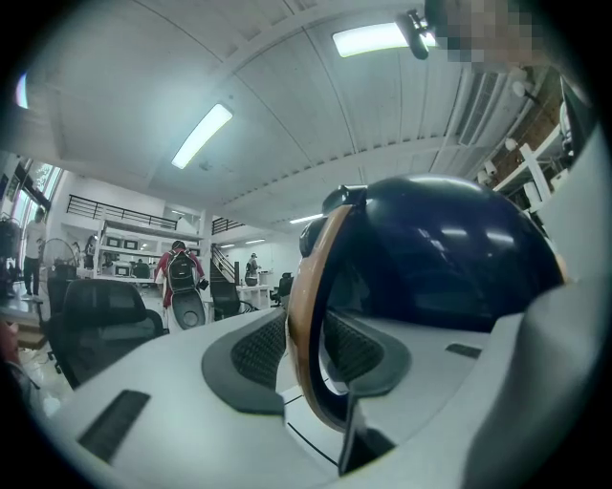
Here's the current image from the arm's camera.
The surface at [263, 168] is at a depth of 2.3 meters.
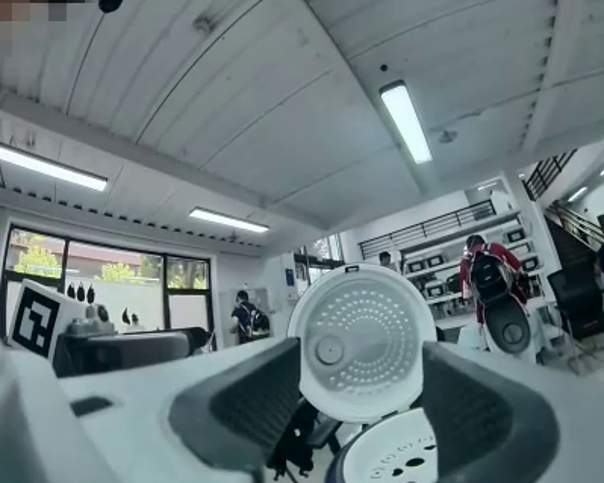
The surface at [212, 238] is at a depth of 4.6 meters.
